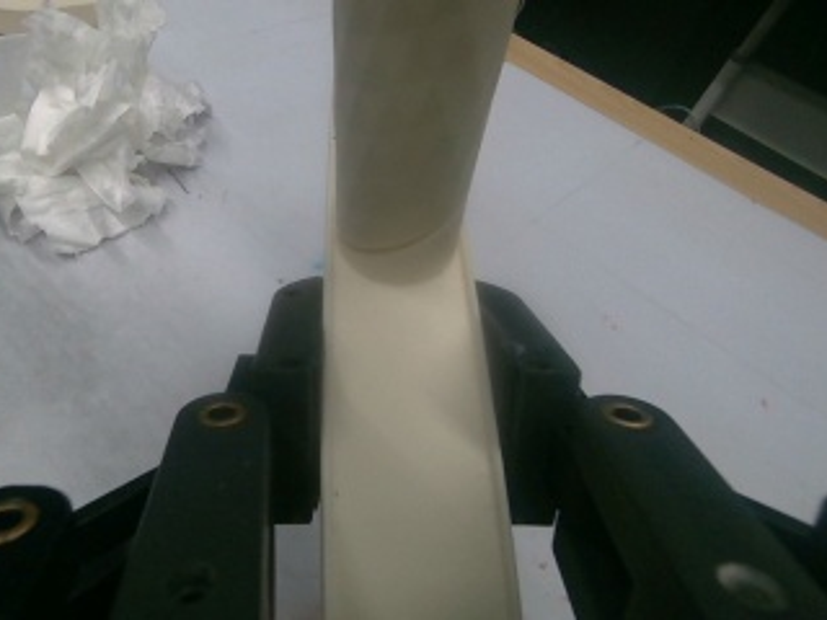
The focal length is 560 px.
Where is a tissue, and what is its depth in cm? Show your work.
Pixel: (81, 117)
Endpoints: (24, 35), (123, 231)
Span in the image = √((123 − 24)² + (231 − 35)²) = 220 px
True span ≈ 9.7 cm
Depth = focal length × true span ÷ span in the image = 560 × 9.7 ÷ 220 = 24.7 cm
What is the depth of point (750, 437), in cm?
23.8
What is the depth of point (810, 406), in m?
0.255
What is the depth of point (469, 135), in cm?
8.4
